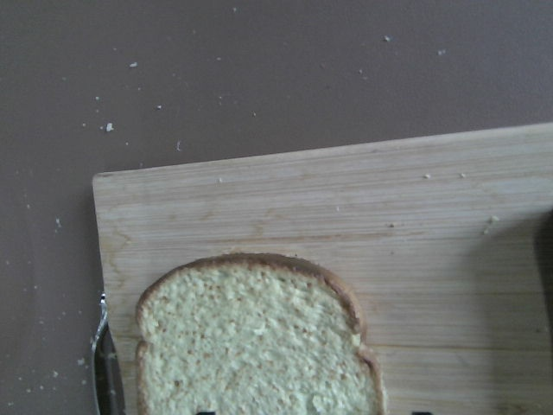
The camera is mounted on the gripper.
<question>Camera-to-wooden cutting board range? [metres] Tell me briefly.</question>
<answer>Estimated at 0.163 metres.</answer>
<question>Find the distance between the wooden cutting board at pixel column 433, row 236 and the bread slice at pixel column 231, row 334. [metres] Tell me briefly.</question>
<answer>approx 0.094 metres</answer>
